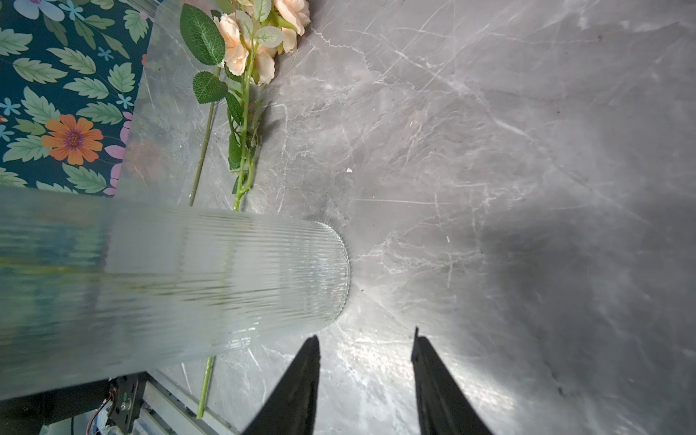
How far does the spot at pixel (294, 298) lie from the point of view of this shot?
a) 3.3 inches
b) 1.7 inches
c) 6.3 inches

c) 6.3 inches

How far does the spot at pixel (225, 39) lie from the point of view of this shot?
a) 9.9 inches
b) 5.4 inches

a) 9.9 inches

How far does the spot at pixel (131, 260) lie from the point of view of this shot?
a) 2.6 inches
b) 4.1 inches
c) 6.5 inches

b) 4.1 inches

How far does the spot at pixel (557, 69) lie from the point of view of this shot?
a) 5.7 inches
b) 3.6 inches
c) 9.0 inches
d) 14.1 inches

a) 5.7 inches

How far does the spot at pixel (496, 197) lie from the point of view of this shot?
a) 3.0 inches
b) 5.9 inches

b) 5.9 inches

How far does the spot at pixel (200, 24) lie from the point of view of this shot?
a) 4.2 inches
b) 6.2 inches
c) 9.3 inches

c) 9.3 inches

